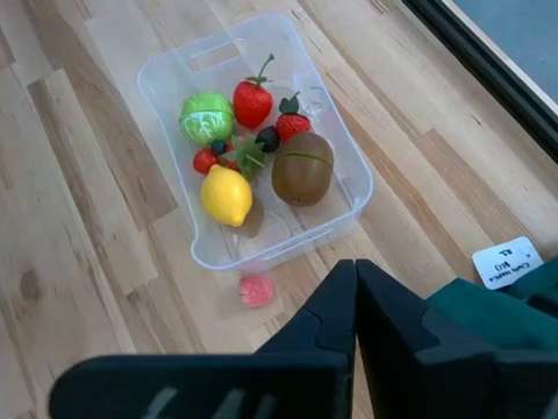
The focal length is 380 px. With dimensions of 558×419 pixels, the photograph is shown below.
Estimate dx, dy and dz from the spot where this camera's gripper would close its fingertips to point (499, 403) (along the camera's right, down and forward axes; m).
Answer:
(-0.001, -0.001, -0.074)

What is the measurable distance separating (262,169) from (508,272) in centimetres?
24.8

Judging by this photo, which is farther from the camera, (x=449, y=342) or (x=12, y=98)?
(x=12, y=98)

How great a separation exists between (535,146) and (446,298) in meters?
0.203

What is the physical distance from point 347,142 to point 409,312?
1.013 ft

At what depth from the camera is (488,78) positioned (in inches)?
14.83

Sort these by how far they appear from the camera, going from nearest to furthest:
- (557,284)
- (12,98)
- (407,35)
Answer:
(557,284) → (407,35) → (12,98)

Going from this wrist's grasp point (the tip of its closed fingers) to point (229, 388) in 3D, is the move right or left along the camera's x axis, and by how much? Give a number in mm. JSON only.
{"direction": "left", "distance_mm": 26}

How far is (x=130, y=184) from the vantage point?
15.79 inches

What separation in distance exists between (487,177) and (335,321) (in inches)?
13.94

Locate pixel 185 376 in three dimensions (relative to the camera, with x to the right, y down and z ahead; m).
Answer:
(-0.008, 0.015, 0.035)

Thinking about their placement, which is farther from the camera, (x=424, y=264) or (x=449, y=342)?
(x=424, y=264)

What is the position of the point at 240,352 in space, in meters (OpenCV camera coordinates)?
(-0.034, 0.128, 0.339)

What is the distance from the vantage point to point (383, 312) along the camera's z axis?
71 millimetres

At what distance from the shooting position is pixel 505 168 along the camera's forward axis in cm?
35.6

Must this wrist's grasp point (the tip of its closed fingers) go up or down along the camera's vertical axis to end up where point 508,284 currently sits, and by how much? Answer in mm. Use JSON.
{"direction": "down", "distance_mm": 48}

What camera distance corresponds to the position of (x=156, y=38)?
0.461 m

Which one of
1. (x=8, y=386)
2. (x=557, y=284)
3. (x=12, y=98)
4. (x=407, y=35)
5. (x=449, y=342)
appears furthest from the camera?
(x=12, y=98)

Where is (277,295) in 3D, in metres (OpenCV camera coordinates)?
(-0.001, 0.080, 0.352)

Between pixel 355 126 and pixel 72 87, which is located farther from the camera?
pixel 72 87

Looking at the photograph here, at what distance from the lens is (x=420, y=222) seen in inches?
13.69

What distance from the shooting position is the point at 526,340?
0.920 ft

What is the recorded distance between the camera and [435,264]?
0.333m

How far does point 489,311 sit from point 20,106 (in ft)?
1.735

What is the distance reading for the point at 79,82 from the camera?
0.455m

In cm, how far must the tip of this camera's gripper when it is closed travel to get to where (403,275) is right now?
24.8

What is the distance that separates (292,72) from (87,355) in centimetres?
34.5
